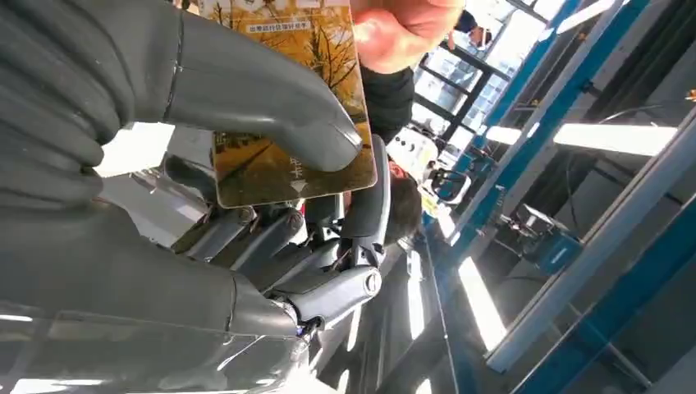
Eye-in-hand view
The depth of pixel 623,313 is 182 cm.
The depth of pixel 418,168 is 228 cm.
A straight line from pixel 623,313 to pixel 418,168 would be 133 cm long.
